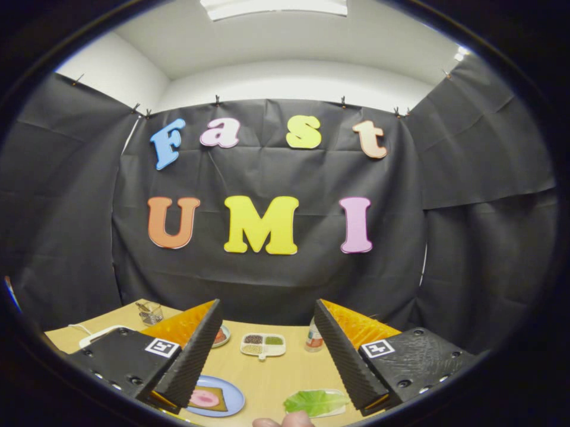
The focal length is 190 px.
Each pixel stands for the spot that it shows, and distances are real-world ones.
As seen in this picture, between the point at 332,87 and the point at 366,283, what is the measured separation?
4.444 feet

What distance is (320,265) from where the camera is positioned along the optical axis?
84.3cm

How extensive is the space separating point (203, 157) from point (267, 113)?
44.6 centimetres

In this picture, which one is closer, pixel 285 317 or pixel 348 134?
pixel 285 317

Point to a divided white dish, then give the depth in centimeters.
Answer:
(263, 344), 52.1 centimeters

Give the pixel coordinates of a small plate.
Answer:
(221, 336)

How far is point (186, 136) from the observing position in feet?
3.010

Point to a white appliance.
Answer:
(96, 336)

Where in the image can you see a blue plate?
[234,397]

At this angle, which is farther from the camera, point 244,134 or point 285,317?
point 244,134

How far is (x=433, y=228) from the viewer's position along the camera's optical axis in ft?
2.429

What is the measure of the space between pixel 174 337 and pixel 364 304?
3.310 feet

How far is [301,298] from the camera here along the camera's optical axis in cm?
82.3

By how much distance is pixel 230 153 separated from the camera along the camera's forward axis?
90.1 cm

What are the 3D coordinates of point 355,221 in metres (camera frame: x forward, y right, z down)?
(0.856, 0.330, 0.042)

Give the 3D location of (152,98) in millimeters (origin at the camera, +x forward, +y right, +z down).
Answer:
(967, -1063, -1095)

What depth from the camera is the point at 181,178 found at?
89.3cm

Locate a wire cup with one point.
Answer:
(150, 313)

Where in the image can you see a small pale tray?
[337,392]

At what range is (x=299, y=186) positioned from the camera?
88.5cm

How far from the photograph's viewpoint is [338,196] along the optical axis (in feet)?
2.866

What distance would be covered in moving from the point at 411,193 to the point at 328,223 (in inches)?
19.18
